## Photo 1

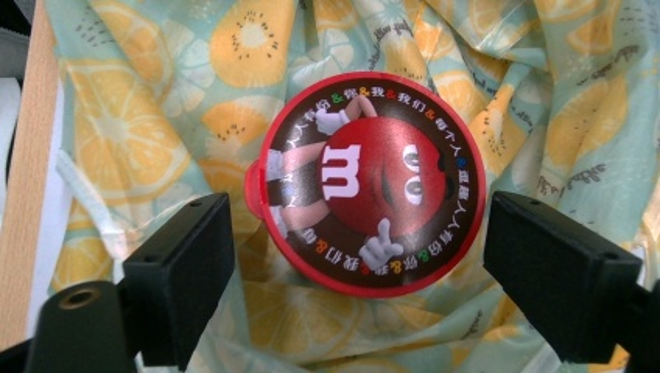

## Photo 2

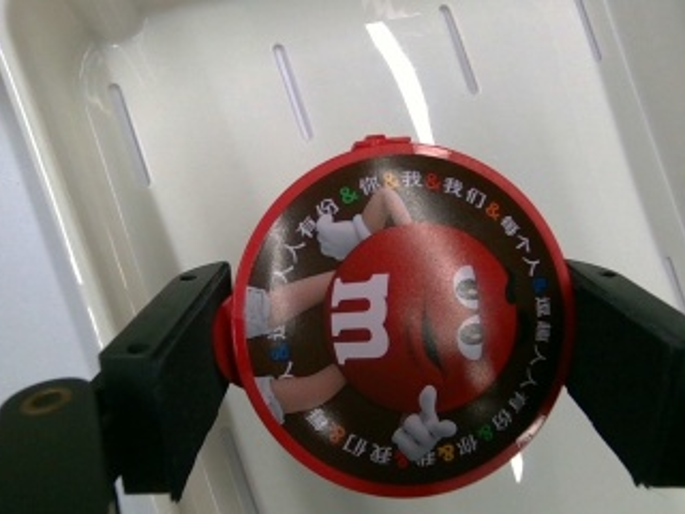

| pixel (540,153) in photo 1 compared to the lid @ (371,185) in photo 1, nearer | The lid @ (371,185) in photo 1. |
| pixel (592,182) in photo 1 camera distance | 119 mm. |
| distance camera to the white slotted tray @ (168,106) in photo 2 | 156 mm. |
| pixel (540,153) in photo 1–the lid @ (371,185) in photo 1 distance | 125 mm. |
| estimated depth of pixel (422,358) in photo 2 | 72 mm. |
